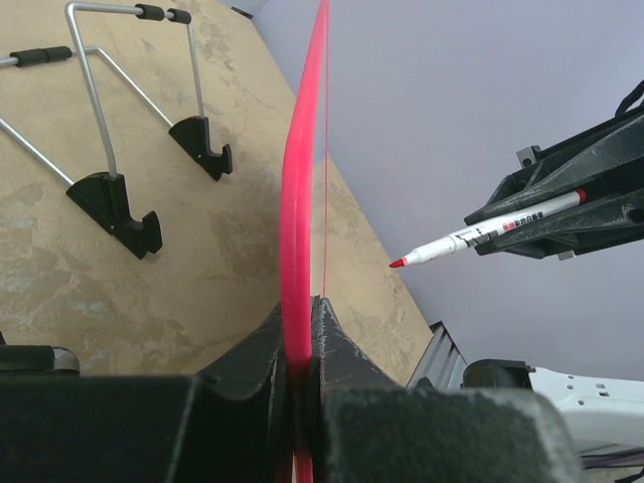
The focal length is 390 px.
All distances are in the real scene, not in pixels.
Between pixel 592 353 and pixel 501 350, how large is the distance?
0.140m

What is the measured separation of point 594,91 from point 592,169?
492 millimetres

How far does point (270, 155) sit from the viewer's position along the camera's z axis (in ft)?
1.831

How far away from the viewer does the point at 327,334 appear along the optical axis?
10.6 centimetres

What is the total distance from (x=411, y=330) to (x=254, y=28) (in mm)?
637

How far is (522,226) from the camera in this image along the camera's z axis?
21.0 centimetres

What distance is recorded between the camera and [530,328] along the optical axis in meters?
0.684

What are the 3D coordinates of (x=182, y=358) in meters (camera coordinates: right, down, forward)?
(-0.110, 0.086, 0.294)

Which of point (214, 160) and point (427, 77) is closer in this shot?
point (214, 160)

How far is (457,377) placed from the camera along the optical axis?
2.229 ft

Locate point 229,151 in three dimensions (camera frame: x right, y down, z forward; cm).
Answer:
(-10.5, -9.9, 41.6)

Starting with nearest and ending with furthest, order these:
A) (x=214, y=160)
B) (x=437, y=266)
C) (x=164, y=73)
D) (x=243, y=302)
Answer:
1. (x=243, y=302)
2. (x=214, y=160)
3. (x=164, y=73)
4. (x=437, y=266)

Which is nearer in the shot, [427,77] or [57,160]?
[57,160]

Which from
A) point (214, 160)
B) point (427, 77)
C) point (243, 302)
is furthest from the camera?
point (427, 77)

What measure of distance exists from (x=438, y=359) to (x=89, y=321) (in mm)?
549

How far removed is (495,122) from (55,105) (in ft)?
1.995

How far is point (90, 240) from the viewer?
28.2 cm

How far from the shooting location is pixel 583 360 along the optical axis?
0.656 metres

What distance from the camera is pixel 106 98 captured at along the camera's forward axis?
361 millimetres

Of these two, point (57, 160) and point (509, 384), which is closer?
point (57, 160)

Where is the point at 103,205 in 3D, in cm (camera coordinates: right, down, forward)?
(-16.5, -2.9, 28.6)

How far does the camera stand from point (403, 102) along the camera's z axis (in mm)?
708

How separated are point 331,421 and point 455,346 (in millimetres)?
777
